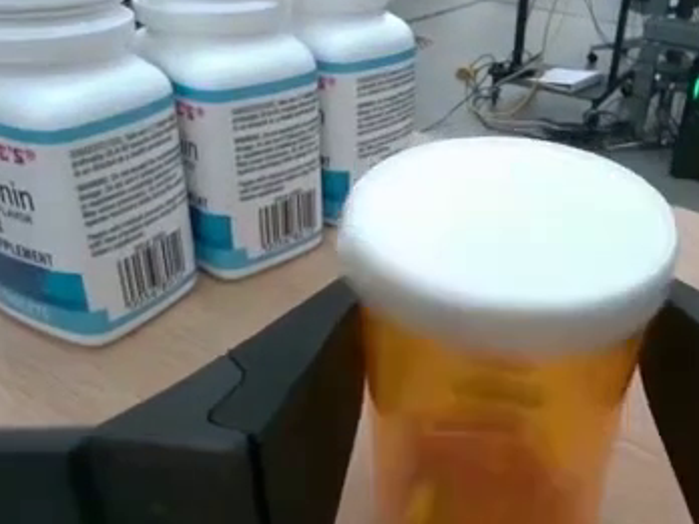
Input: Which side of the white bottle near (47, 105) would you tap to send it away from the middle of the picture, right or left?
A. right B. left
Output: A
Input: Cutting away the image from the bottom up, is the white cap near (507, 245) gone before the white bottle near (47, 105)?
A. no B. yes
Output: B
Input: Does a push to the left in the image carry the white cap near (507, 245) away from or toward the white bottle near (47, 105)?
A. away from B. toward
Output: B
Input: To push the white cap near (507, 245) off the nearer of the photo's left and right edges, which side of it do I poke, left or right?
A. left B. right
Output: A
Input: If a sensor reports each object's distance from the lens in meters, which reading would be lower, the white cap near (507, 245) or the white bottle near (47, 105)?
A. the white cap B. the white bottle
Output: A
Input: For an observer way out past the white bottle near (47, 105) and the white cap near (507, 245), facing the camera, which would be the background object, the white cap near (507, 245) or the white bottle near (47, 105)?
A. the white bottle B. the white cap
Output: B
